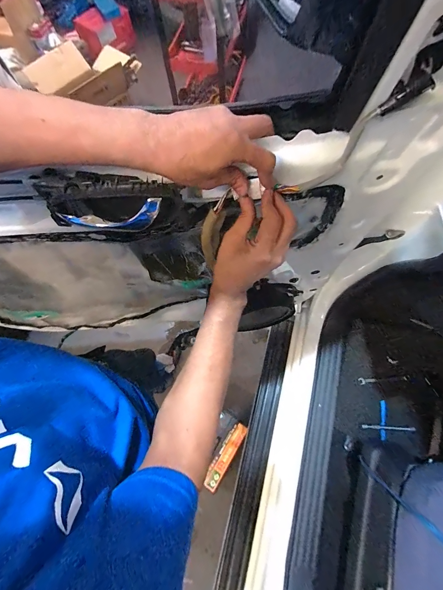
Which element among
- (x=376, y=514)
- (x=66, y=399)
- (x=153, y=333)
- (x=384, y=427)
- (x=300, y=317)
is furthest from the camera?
(x=153, y=333)

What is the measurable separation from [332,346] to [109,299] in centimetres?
68.8

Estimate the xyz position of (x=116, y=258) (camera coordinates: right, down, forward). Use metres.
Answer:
(-0.184, -0.065, 0.471)

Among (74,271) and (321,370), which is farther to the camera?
(321,370)

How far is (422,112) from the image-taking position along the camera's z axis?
275 mm

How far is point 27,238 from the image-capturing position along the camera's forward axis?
399 millimetres

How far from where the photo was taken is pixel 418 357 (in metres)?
0.798

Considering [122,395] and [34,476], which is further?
[122,395]

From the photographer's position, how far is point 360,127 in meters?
0.273

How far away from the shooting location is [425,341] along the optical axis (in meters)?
0.796

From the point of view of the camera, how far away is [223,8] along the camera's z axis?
1.320 meters

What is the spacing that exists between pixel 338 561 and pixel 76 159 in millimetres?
908

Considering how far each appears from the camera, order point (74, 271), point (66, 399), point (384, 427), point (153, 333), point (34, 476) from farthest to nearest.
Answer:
point (153, 333) > point (384, 427) > point (74, 271) > point (66, 399) > point (34, 476)

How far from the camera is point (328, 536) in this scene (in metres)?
0.667

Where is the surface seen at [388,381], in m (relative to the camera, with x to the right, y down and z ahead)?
(0.501, 0.258, 0.804)

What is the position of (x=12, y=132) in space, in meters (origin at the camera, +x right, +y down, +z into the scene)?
(-0.170, -0.132, 0.218)

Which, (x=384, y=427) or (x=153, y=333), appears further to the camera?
(x=153, y=333)

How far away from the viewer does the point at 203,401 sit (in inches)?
12.64

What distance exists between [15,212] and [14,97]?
18.3 cm

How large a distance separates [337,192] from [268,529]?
0.908 metres

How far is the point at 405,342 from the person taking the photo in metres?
0.811

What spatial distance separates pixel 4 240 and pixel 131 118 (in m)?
0.299

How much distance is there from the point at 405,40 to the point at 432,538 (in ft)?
3.256
